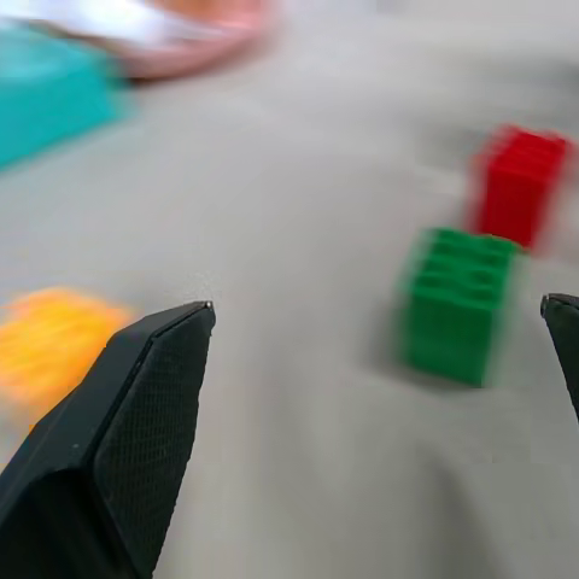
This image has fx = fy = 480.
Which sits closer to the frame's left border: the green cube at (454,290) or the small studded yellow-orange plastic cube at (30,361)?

The small studded yellow-orange plastic cube

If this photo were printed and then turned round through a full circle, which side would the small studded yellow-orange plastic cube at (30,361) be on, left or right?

Left

